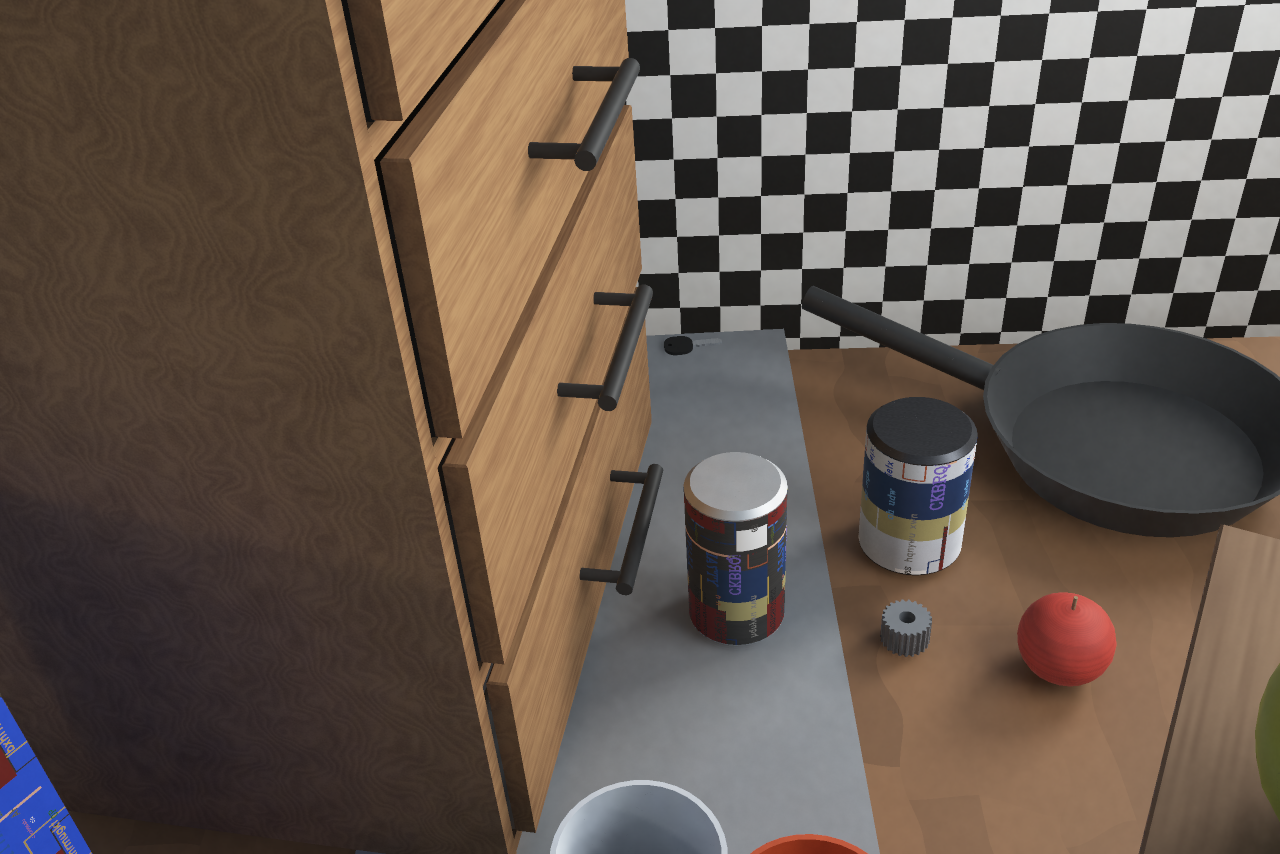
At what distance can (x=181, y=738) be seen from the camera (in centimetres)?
67.6

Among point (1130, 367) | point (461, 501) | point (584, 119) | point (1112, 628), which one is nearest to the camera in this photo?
point (461, 501)

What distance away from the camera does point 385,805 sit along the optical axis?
680mm

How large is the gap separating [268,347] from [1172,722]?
13.99 inches

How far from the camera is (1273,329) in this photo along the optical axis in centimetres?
130.5

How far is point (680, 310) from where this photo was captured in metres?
1.315

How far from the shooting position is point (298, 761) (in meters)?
0.669

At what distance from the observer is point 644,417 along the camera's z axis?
968mm

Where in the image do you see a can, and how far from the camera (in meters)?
(736, 547), 0.763 meters

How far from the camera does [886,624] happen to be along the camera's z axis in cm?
80.5

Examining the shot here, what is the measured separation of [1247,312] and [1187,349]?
35.1cm

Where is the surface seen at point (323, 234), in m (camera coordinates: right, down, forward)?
(-0.117, -0.071, 0.450)

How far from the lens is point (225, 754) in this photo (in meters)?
0.678

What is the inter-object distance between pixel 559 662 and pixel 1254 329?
945 mm

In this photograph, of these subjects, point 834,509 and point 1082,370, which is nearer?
point 834,509

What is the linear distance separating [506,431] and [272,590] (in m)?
0.135

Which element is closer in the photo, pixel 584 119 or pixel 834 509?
pixel 584 119

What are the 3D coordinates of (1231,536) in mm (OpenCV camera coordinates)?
(211, 39, 432)
